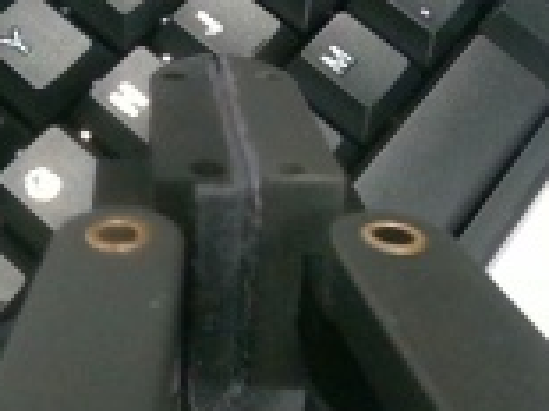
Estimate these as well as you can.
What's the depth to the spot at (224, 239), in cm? 8.1 centimetres
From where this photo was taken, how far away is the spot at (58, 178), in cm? 10.5 centimetres
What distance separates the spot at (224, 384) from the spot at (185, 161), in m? 0.027 metres
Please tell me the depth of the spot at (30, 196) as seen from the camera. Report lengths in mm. 103 millimetres
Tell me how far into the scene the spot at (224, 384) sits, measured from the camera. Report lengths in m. 0.090 metres
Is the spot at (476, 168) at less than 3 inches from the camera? No
